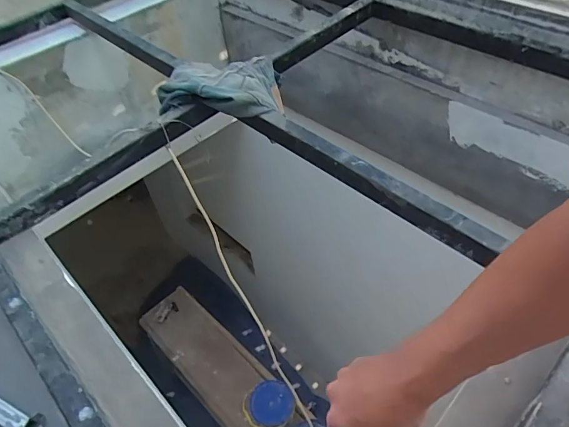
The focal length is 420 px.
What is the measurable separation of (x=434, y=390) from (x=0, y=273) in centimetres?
75.9

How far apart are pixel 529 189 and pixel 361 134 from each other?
642 millimetres

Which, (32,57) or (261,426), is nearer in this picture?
(32,57)

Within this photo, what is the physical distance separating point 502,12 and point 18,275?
4.083 ft

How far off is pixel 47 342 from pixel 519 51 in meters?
1.206

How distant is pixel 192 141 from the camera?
82.52 inches

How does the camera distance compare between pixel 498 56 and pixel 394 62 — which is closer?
pixel 498 56

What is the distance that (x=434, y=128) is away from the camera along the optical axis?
4.594 ft

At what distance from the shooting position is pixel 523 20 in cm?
104.1

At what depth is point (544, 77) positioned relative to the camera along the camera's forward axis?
1.095 metres

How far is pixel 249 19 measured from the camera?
6.396ft

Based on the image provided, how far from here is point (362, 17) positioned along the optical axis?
1306 mm

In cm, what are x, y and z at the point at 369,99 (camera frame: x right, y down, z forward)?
(31.3, -41.9, 155.4)

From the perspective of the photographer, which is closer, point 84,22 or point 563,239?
point 563,239

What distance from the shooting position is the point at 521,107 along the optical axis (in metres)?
1.176

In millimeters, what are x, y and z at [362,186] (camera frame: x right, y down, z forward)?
(161, -55, 870)

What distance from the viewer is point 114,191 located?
201.6 centimetres

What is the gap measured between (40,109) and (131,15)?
0.535 metres

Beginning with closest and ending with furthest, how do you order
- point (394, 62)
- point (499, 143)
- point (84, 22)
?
point (499, 143) < point (394, 62) < point (84, 22)

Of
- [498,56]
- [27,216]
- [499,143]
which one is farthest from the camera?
[499,143]

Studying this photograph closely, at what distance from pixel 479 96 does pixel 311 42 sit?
0.516m

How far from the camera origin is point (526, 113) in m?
1.176

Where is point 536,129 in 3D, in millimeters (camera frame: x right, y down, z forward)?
(701, -232, 1176)
